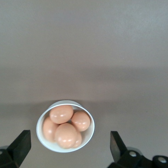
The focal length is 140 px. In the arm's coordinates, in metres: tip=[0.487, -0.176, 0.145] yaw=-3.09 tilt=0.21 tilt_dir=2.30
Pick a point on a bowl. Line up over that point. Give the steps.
Bowl: at (40, 130)
Where the gripper would land: (66, 93)
Offset right in the picture: about -0.059 m
Offset up in the picture: about -0.068 m
Picture right, in the arm's axes = (cos(yaw), sin(yaw)) = (cos(-3.09), sin(-3.09)) = (-0.999, -0.052)
Picture up, in the arm's axes = (-sin(yaw), cos(yaw)) = (0.052, -0.999)
Move = offset right * picture right + offset up * picture up = -0.059 * (-0.999, -0.052) + (-0.068) * (0.052, -0.999) = (0.055, 0.071) m
Goal = tip + move = (0.487, -0.176) + (0.055, 0.071) = (0.542, -0.105) m
Distance to move = sqrt(0.055^2 + 0.071^2) = 0.090 m
Lined up already (within 0.02 m)? 0.090 >= 0.02, so no
